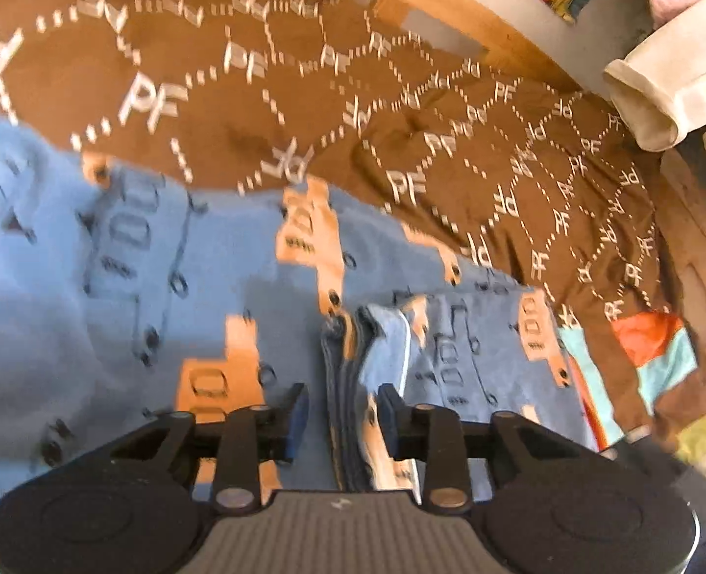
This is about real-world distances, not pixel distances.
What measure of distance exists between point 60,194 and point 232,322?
100 millimetres

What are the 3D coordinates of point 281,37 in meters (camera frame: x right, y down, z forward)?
(-0.059, -0.212, 0.251)

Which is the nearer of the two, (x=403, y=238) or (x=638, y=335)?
(x=403, y=238)

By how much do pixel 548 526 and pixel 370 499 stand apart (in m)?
0.034

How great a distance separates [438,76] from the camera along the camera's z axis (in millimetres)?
392

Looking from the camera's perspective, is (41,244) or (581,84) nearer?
(41,244)

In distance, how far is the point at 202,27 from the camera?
0.174 meters

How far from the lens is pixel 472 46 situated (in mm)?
424

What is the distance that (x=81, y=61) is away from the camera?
0.111 m

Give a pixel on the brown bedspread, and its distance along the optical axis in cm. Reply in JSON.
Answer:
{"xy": [436, 126], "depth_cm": 32.5}

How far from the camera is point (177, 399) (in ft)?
0.432

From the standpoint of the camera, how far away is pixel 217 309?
16.1 centimetres

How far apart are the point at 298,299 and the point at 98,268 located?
101mm

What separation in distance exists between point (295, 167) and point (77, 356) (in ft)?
0.568

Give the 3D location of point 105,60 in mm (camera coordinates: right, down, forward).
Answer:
(-121, -115, 122)

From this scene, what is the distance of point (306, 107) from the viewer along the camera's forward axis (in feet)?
0.736

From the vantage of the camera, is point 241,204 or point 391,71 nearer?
point 241,204

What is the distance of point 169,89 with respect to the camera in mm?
154
